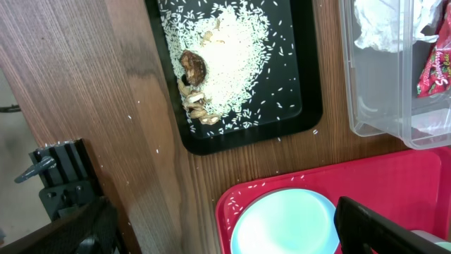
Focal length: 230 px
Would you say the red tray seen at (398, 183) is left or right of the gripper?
Right
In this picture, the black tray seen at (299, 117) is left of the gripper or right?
Right
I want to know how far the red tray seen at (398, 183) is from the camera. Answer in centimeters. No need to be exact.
40 cm
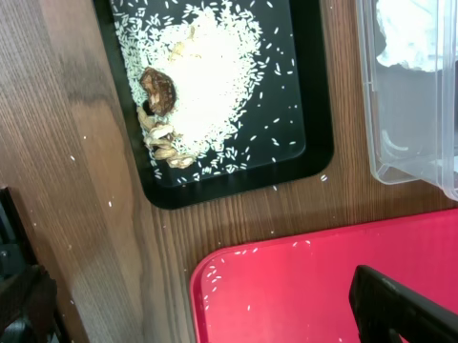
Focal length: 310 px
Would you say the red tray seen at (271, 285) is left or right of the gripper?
Right
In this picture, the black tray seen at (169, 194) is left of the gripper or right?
Left
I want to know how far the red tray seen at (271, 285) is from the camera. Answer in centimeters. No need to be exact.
38 cm
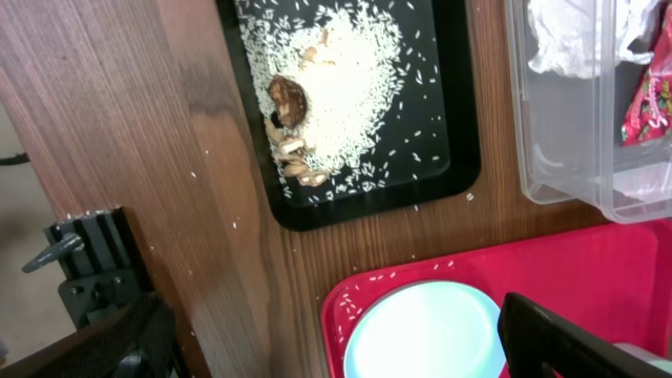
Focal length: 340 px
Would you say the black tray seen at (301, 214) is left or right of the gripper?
Left
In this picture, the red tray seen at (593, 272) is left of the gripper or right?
Right
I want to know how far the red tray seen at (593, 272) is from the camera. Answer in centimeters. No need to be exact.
40 cm
